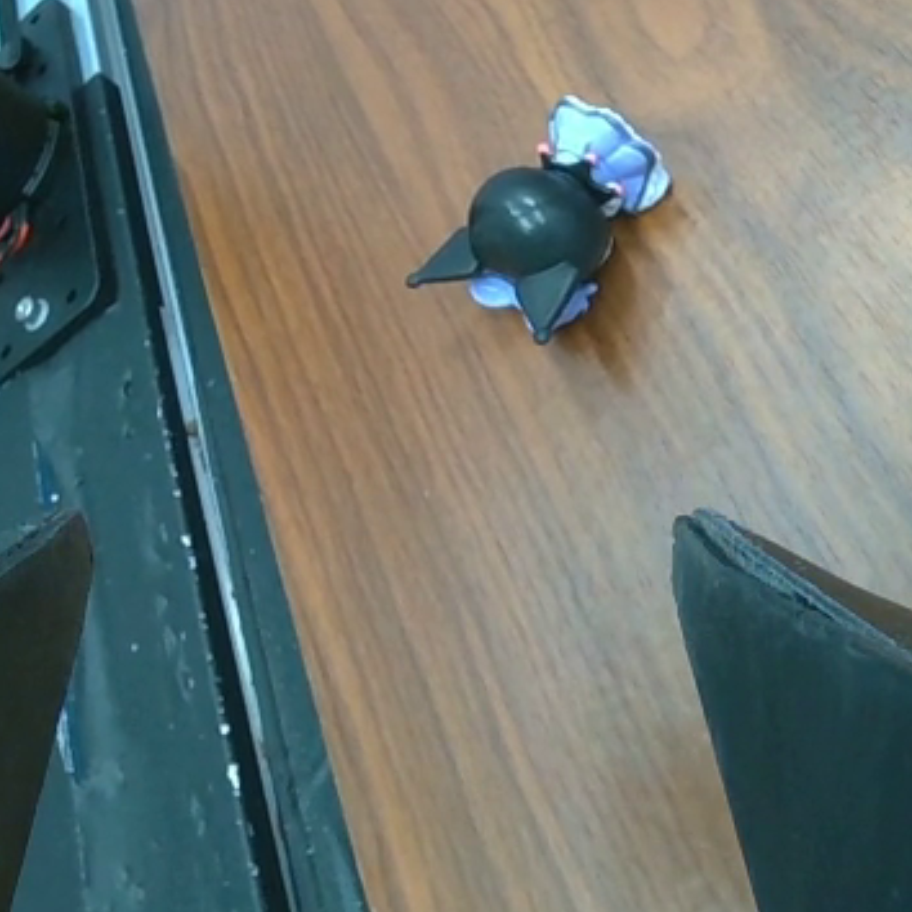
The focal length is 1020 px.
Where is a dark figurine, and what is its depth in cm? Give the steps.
Position in the image: (532, 248)
Endpoints: (487, 308), (630, 126)
Span in pixels = √((630 - 487)² + (308 - 126)²) = 231 px
Physical span ≈ 5.8 cm
Depth = focal length × physical span / span in pixels = 1020 × 5.8 / 231 = 25.6 cm
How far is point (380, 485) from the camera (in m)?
0.285
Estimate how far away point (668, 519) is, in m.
0.232
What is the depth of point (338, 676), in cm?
27.2
